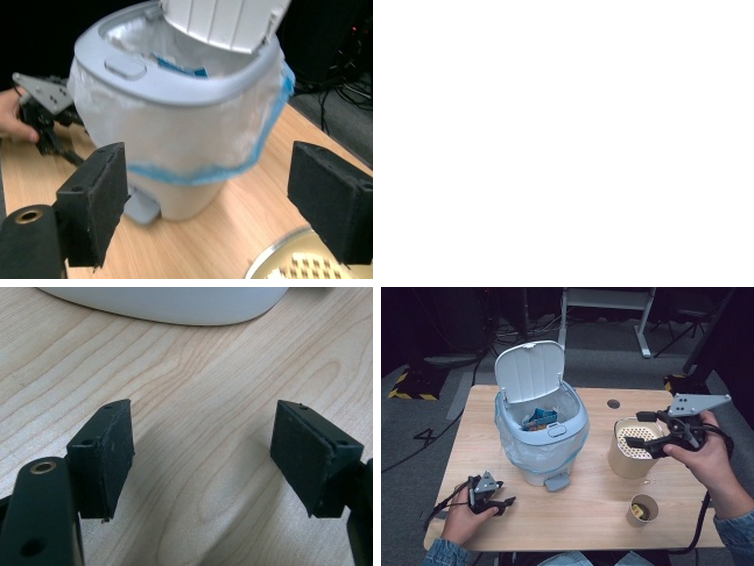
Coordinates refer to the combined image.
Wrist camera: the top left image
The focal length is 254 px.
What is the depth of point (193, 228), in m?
0.383
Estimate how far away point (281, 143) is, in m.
0.516
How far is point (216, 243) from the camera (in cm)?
36.9
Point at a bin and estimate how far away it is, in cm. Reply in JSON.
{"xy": [184, 116], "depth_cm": 21.0}
